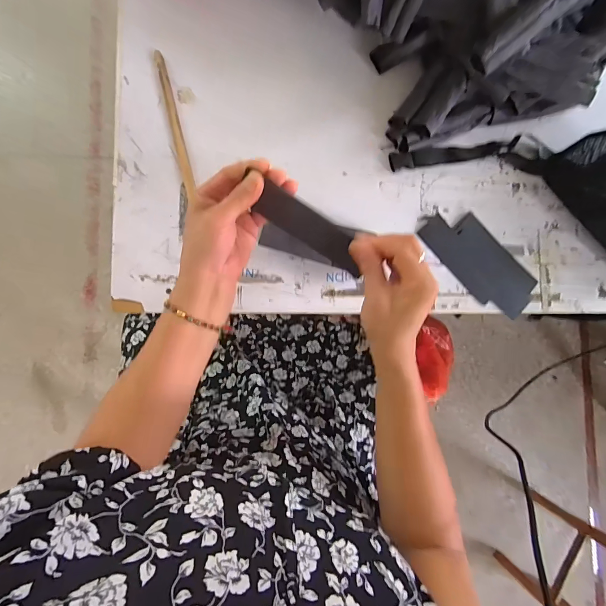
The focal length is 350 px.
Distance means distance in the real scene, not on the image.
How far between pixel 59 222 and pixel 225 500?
1.20 meters

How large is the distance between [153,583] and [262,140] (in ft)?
1.62

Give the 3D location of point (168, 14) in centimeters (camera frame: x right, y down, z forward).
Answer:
(-18.6, -39.8, 48.1)

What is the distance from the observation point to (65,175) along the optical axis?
3.640 feet

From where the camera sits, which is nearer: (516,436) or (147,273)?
(147,273)

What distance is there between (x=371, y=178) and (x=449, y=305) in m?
0.22

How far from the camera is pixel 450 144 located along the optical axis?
1.732 feet

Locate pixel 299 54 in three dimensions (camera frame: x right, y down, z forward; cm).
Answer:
(-0.5, -36.3, 50.8)

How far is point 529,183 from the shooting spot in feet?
1.76

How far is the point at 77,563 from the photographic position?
0.670ft

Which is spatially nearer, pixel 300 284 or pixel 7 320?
pixel 300 284

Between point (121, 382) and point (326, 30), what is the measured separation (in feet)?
1.80

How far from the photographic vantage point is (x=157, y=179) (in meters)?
0.47

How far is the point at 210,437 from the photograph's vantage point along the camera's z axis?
415 mm

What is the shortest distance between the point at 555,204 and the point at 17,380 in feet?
5.04

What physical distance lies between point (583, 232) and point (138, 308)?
680 mm

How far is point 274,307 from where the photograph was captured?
487 millimetres

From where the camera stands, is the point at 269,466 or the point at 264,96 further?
the point at 264,96

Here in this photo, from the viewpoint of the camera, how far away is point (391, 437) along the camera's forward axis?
363 mm

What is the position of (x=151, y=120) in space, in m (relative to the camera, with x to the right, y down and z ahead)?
(-0.206, -0.248, 0.474)

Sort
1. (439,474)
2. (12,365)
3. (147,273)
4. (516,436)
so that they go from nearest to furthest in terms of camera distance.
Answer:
(439,474) < (147,273) < (12,365) < (516,436)

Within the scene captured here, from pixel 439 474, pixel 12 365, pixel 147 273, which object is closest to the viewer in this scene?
pixel 439 474

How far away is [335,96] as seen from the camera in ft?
1.70
